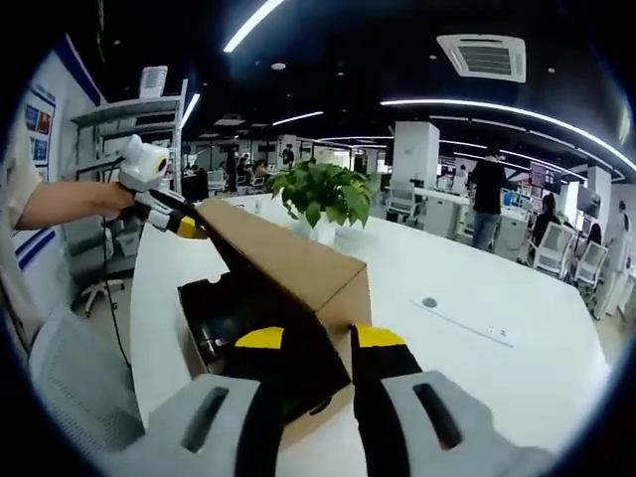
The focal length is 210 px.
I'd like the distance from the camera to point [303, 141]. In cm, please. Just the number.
573
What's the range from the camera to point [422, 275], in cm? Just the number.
56
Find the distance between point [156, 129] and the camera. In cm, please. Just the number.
233
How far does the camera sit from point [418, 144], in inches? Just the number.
184
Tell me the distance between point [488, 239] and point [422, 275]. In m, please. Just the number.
2.36
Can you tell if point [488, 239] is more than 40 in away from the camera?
Yes.
